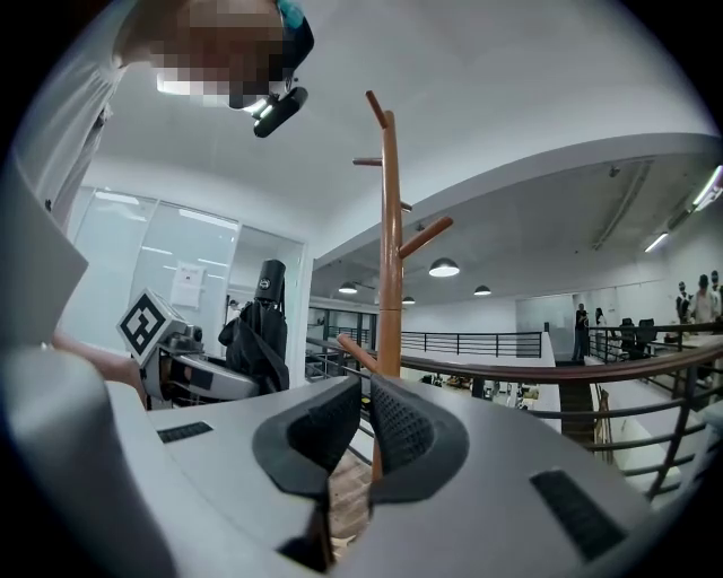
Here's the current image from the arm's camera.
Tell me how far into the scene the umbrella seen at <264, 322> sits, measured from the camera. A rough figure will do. 19 cm.
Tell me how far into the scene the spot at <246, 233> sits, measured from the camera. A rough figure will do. 208 cm.
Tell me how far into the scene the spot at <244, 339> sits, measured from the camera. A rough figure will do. 17 cm.
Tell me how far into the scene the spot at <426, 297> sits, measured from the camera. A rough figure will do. 611 cm.
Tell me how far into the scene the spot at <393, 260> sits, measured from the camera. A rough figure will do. 24 cm.
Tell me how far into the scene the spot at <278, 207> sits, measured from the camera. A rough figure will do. 219 cm.
